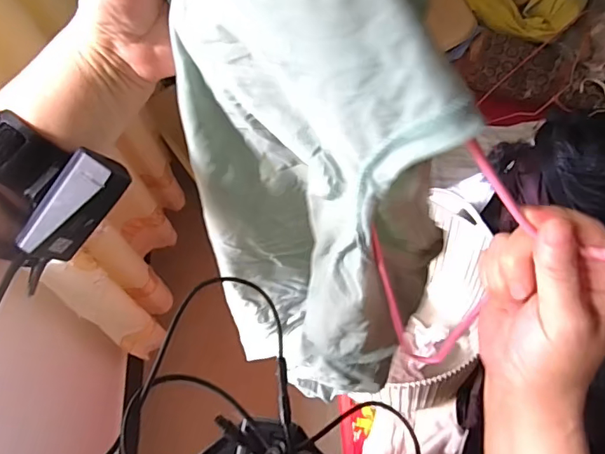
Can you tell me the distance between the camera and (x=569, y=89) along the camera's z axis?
1227 mm

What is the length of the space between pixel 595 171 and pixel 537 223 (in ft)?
2.320

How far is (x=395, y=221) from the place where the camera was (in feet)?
1.120

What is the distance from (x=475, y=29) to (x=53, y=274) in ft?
3.862

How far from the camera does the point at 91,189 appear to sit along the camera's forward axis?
0.278m

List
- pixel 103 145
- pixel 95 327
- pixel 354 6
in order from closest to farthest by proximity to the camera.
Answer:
pixel 354 6, pixel 103 145, pixel 95 327

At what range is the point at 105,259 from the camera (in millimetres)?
1072

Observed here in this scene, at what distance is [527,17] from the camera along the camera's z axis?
1.220 metres

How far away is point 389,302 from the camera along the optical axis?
39.0 centimetres

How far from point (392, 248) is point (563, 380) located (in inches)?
5.52

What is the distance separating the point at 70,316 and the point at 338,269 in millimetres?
724

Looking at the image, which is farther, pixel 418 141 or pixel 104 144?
pixel 104 144

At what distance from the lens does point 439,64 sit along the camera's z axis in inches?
7.62

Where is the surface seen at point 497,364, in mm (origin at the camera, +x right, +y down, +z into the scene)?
(125, 85, 309)

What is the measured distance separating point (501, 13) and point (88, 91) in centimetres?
129.7

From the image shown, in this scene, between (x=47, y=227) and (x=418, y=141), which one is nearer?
(x=418, y=141)

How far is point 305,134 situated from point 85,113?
14.0cm

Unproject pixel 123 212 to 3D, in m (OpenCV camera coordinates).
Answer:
(-0.493, -0.049, 1.312)

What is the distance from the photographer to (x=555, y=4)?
1167mm

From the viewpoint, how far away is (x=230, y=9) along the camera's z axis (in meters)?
0.238

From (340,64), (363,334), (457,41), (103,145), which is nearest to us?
(340,64)

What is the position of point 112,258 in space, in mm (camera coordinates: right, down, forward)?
(-433, 63, 1098)

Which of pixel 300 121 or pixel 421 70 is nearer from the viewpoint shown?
pixel 421 70
